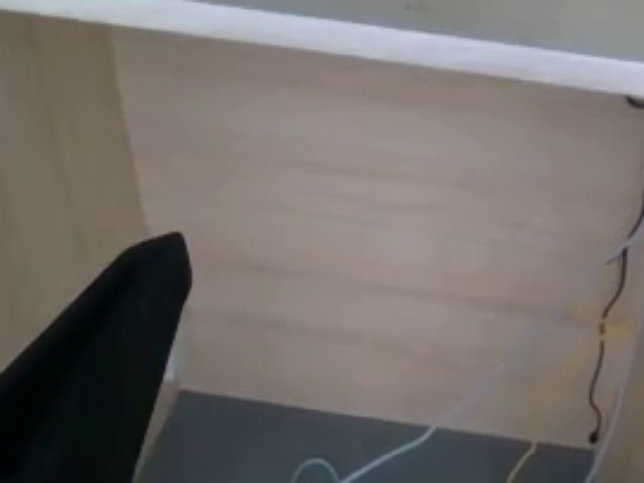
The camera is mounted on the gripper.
point (630, 280) camera distance (cm) = 91.7
point (503, 181) distance from viewpoint (cm) = 89.8
lens-to-point (346, 406) distance (cm) = 121.9
depth diff point (278, 285) - point (529, 3) (cm) = 68.5
